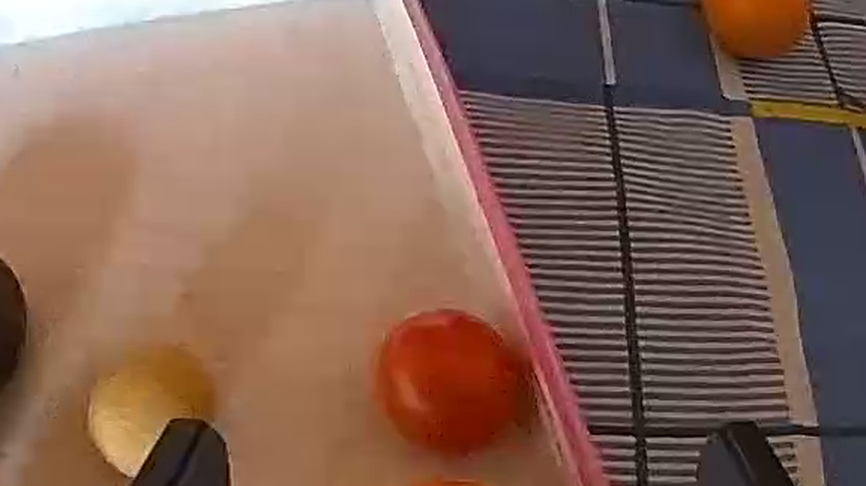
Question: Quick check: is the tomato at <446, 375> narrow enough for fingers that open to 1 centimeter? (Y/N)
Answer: N

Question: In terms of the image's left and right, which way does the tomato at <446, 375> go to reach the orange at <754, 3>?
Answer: Right

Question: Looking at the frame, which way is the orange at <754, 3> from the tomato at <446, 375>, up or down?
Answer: Up

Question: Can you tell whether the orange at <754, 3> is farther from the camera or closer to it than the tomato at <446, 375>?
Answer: Farther

